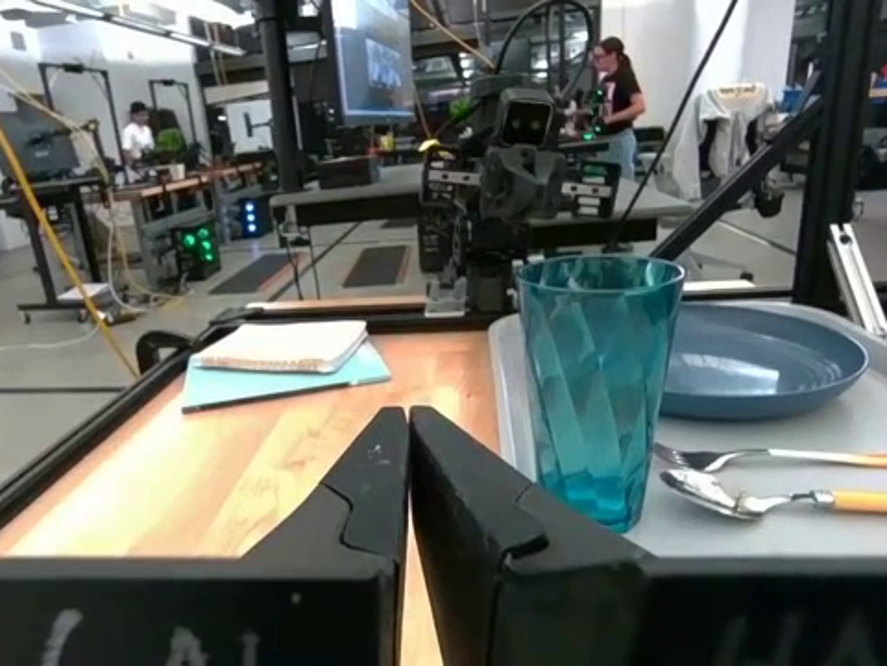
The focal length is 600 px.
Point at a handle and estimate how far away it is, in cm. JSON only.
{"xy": [862, 502], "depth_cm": 35.5}
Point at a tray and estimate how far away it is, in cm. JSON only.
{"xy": [882, 417], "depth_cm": 45.2}
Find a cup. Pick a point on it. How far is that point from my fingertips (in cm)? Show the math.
Where the fingertips would meet: pixel (412, 444), depth ≈ 11.0 cm
Cup: pixel (599, 298), depth ≈ 31.4 cm
Ahead = object depth − fingertip depth = 31.4 − 11.0 = 20.4 cm
Right of the fingertips ≈ 11.8 cm
Down from the fingertips ≈ -4.1 cm
Distance = √(ahead² + right² + down²) = √(20.4² + 11.8² + (-4.1)²) = 23.9 cm
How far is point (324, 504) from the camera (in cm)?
7.0
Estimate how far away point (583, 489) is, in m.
0.37
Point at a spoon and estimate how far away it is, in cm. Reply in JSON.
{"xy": [690, 481], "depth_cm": 38.6}
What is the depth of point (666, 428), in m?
0.47
